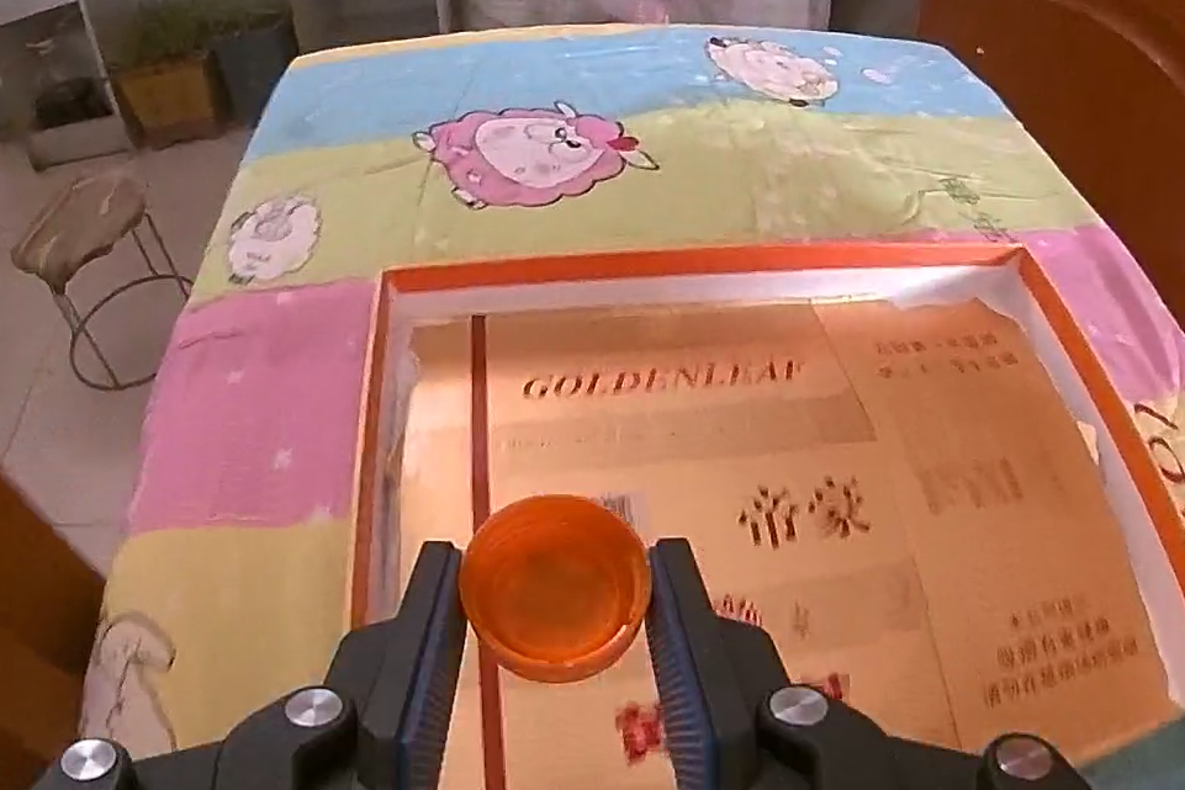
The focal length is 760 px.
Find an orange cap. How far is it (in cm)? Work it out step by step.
Location: (554, 603)
Edge pixels: (555, 493), (555, 684)
Apparent size = 684 - 493 = 191 px
True size ~ 3.1 cm
Distance from the camera = focal length * true size / apparent size = 760 * 3.1 / 191 = 12.3 cm
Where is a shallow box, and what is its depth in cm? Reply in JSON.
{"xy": [1019, 472], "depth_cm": 26.0}
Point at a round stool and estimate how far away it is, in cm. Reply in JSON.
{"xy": [84, 233], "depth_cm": 99.3}
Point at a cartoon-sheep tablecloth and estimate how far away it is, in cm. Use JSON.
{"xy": [813, 147], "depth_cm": 42.4}
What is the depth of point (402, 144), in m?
0.429
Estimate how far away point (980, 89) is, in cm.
50.0
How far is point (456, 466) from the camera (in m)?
0.275
